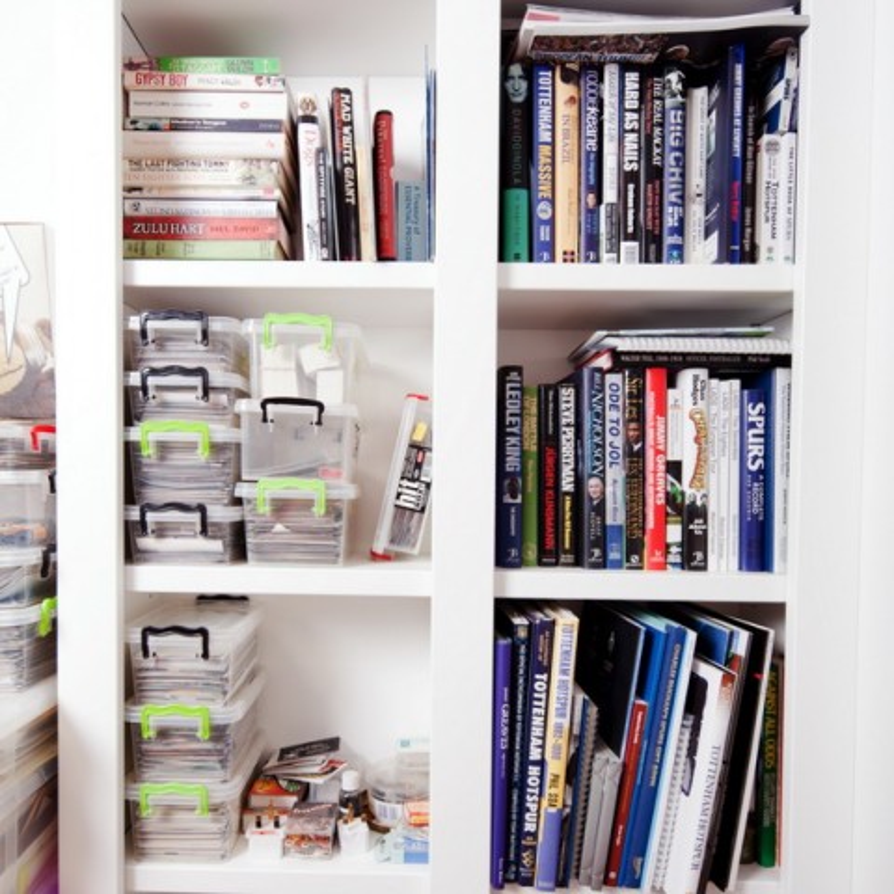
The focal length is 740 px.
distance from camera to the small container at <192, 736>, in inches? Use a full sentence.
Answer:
The camera is separated from the small container at <192, 736> by 35.1 inches.
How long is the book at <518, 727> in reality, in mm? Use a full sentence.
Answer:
The estimate for the length of the book at <518, 727> is 311 millimetres.
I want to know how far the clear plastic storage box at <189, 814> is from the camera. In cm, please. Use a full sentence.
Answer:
Along the camera's viewing axis, the clear plastic storage box at <189, 814> is 88.1 centimetres out.
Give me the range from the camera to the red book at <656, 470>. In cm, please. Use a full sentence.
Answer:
Measured from the camera, the red book at <656, 470> is 85.7 centimetres away.
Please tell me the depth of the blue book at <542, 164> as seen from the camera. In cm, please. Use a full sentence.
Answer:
The range from the camera to the blue book at <542, 164> is 85.7 centimetres.
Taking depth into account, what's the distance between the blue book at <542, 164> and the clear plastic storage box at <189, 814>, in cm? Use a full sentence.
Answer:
Measured in 3D, the distance from the blue book at <542, 164> to the clear plastic storage box at <189, 814> is 86.6 centimetres.
